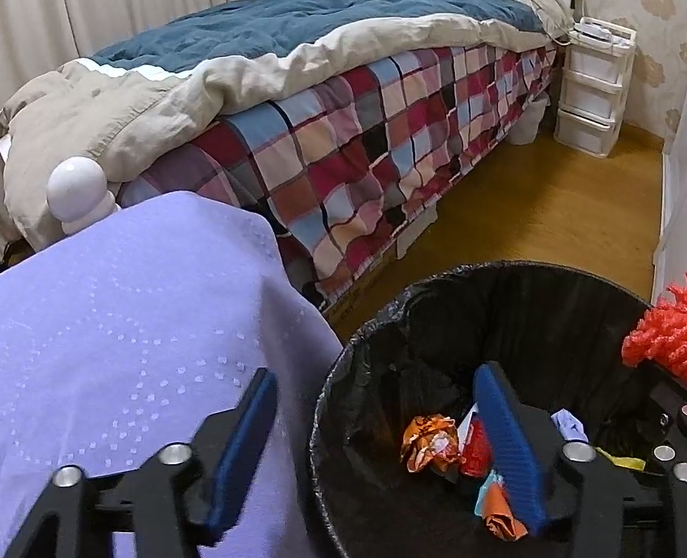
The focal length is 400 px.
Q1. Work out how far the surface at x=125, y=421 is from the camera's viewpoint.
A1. 14.9 centimetres

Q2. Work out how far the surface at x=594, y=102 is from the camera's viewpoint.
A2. 126.7 centimetres

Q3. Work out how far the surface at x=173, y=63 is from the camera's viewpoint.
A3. 49.8 centimetres

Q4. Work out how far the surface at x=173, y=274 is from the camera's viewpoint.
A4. 21.4 centimetres

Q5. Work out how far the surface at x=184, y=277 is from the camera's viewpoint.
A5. 21.1 centimetres

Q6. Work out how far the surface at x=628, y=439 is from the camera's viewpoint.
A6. 24.2 centimetres

